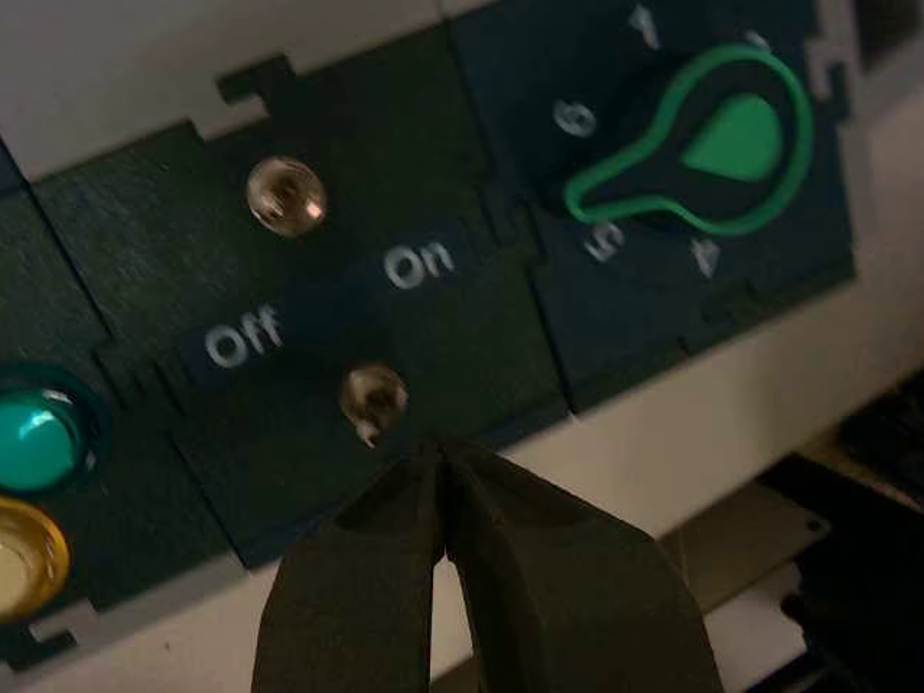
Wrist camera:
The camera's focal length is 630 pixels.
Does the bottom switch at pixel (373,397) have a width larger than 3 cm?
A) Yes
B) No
B) No
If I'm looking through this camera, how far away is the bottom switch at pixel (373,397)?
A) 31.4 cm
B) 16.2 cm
B) 16.2 cm
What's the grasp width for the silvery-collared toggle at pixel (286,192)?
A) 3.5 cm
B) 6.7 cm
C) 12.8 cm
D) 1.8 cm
D) 1.8 cm
